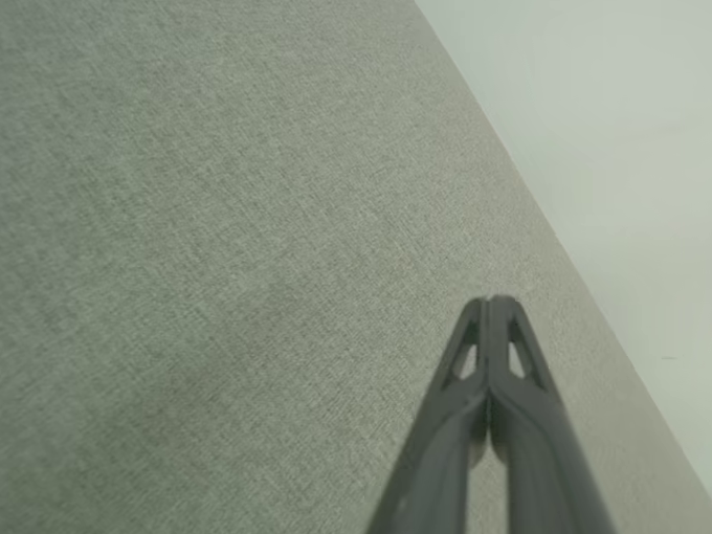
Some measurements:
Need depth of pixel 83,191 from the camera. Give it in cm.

approximately 18.2 centimetres

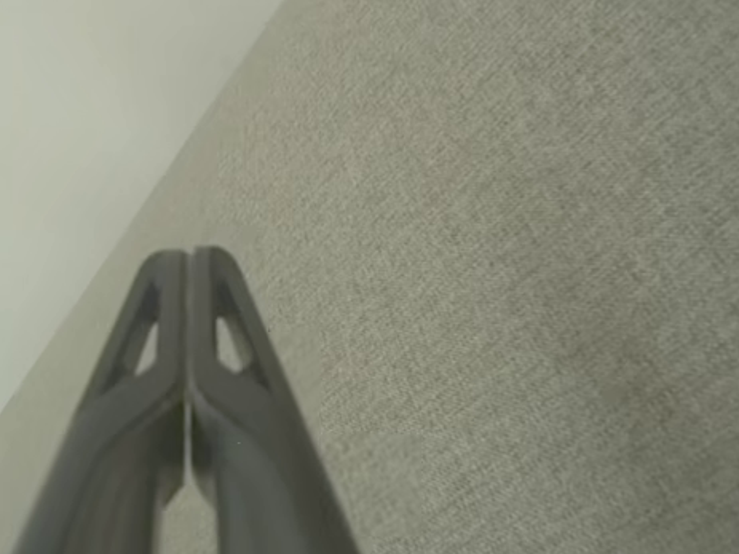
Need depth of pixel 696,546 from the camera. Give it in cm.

approximately 14.6 centimetres

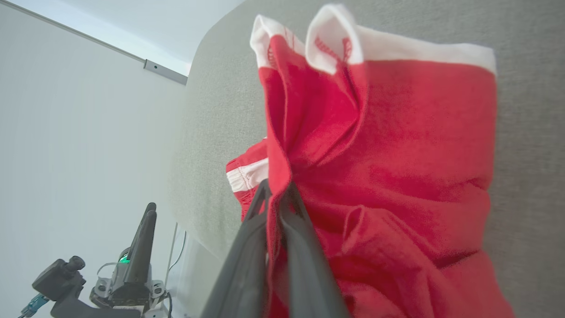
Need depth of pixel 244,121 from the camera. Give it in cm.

approximately 31.6 centimetres

